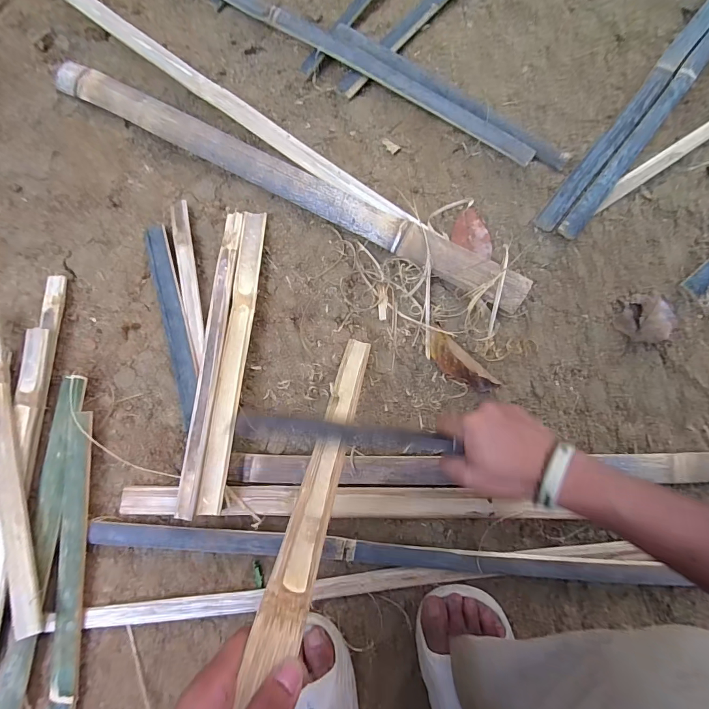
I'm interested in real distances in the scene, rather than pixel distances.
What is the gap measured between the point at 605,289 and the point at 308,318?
41.3 centimetres

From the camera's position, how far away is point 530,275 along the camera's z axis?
504mm

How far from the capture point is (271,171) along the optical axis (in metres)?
0.510

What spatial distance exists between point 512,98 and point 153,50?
552mm

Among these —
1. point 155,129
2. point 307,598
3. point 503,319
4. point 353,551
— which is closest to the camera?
point 307,598

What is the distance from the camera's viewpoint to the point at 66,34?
1.901 feet

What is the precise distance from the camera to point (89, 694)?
444mm

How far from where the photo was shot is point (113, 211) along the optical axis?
0.541 m

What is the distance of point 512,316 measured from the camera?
495 millimetres

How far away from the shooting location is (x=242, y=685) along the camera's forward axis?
20.8cm

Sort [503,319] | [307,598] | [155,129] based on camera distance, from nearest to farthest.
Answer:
[307,598], [503,319], [155,129]

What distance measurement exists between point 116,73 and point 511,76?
2.005ft

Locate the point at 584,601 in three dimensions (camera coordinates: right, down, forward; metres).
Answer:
(0.279, 0.300, 0.440)

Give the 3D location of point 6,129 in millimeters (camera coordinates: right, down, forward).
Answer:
(-532, -345, 556)

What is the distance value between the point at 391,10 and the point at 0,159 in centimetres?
65.0

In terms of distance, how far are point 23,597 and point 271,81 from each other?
775 millimetres

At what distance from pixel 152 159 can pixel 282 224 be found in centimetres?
23.5

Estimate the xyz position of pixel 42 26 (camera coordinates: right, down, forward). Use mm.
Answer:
(-502, -528, 584)

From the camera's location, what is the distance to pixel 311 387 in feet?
1.587

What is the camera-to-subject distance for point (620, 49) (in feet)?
1.868

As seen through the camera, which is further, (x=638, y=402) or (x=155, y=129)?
(x=155, y=129)

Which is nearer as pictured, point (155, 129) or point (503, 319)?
point (503, 319)

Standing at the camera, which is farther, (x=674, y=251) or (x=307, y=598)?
(x=674, y=251)
